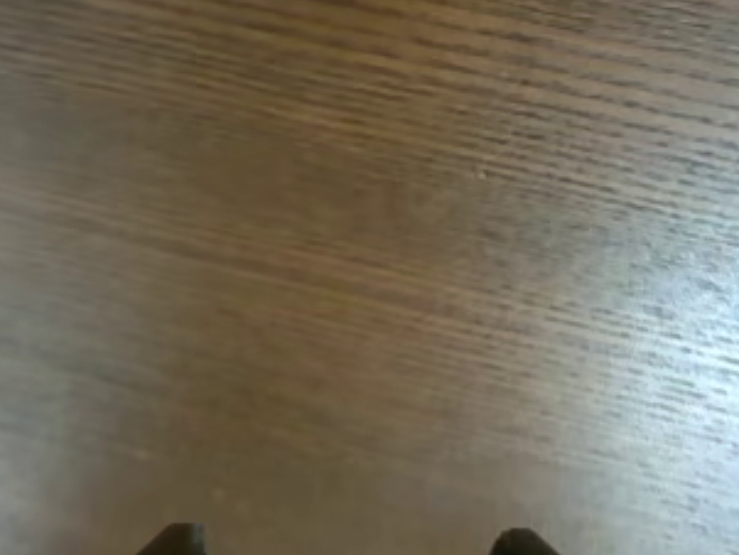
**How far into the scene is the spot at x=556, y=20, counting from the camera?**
~11.6 cm

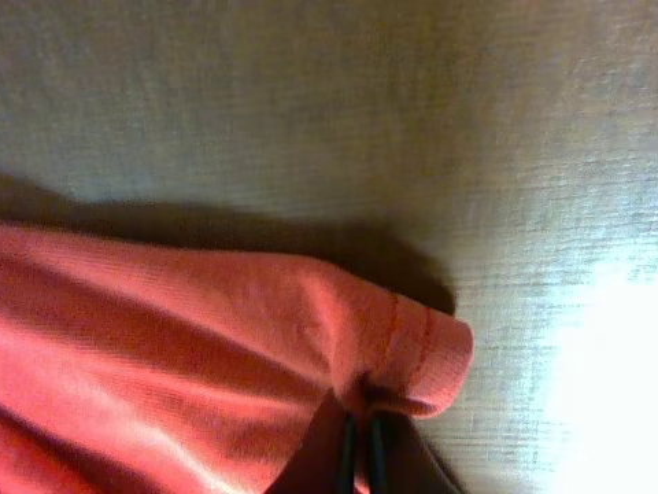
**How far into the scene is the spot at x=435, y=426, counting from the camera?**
~10.0 cm

